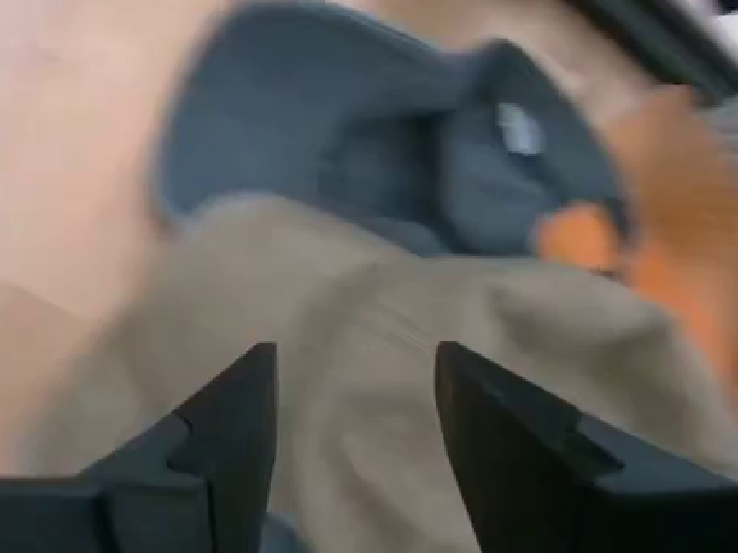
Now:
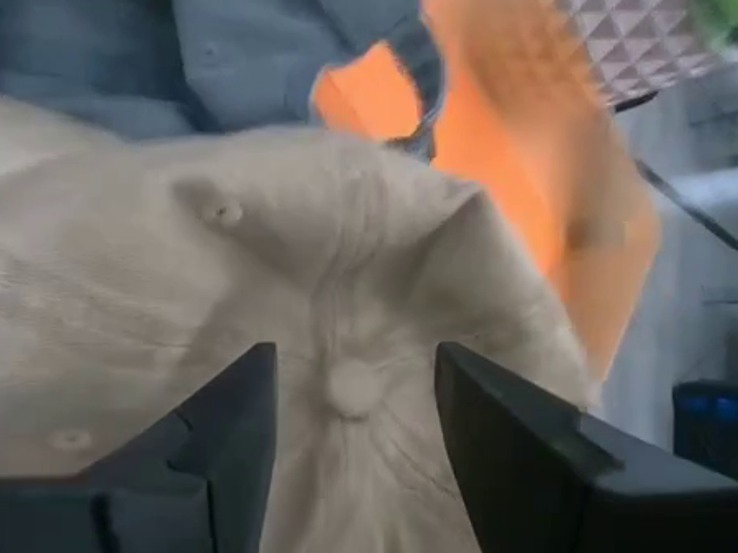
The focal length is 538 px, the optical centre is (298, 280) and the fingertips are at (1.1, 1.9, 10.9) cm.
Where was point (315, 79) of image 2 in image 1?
[535, 221]
